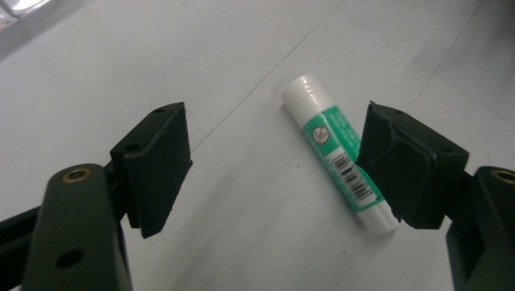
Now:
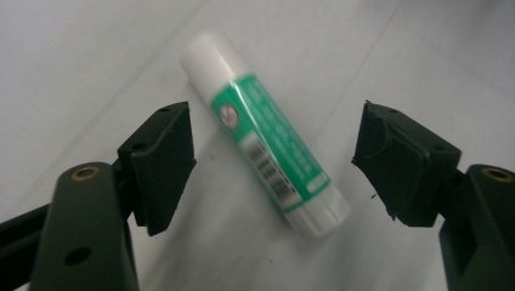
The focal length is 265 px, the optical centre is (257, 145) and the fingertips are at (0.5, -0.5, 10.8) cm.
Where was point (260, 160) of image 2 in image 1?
[345, 169]
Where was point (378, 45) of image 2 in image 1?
[425, 92]
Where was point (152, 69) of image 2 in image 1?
[254, 100]
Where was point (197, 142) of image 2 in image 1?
[285, 154]
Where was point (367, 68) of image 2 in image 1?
[416, 109]
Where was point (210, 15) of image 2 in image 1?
[297, 62]
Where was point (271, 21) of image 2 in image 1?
[341, 68]
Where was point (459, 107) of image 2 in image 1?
[494, 144]
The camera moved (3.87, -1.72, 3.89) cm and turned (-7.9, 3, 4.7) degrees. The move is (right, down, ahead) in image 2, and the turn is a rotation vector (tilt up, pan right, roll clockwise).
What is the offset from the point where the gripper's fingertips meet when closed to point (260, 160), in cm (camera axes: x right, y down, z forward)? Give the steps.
Match in image 1: (345, 169)
Lens distortion: small
With the camera's turn undone = (345, 169) rotated by (7.9, -3, -4.7) degrees = (330, 126)
Parallax in x = 330 - 260 = 70 px
Pixels from centre = 330 - 257 = 73 px
Depth = (focal length × move right - pixels from centre × move ahead) / parallax = (265 × 3.87 - 73 × 3.89) / 70 = (1025.55 - 283.97) / 70 = 741.58 / 70 = 10.6 cm
Right of the camera = (x - centre x) × depth / focal length = (260 - 257) × 10.6 / 265 = 0.1 cm
Down from the camera = (y - centre y) × depth / focal length = (160 - 145) × 10.6 / 265 = 0.6 cm
Offset = (right, down, depth) - fingertips = (0.1, 0.6, 10.6) - (0.5, -0.5, 10.8) = (-0.4, 1.1, -0.2) cm
Between the fingers? maybe
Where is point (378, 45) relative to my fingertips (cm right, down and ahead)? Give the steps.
Match in image 1: (425, 92)
Lens distortion: small
With the camera's turn undone = (425, 92) rotated by (7.9, -3, -4.7) degrees = (406, 42)
Parallax in x = 406 - 378 = 28 px
Pixels from centre = 406 - 257 = 149 px
Depth = (focal length × move right - pixels from centre × move ahead) / parallax = (265 × 3.87 - 149 × 3.89) / 28 = (1025.55 - 579.61) / 28 = 445.94 / 28 = 15.9 cm
Right of the camera = (x - centre x) × depth / focal length = (378 - 257) × 15.9 / 265 = 7.3 cm
Down from the camera = (y - centre y) × depth / focal length = (45 - 145) × 15.9 / 265 = -6.0 cm
Offset = (right, down, depth) - fingertips = (7.3, -6.0, 15.9) - (0.5, -0.5, 10.8) = (6.8, -5.5, 5.1) cm
Between the fingers? no
